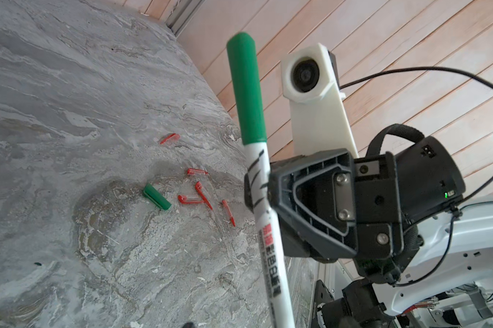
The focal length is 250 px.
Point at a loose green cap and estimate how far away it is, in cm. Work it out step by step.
Pixel: (157, 197)
Edge pixels: (144, 187), (167, 209)
Size in pixels = √((167 - 144)² + (209 - 187)²) = 32 px
True size ≈ 4.1 cm
Distance = focal length × true size / size in pixels = 250 × 4.1 / 32 = 32.0 cm
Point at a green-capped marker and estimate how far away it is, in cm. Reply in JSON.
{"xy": [268, 231], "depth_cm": 11.8}
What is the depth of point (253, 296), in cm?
40.3
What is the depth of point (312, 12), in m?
0.589
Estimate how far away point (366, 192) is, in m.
0.167
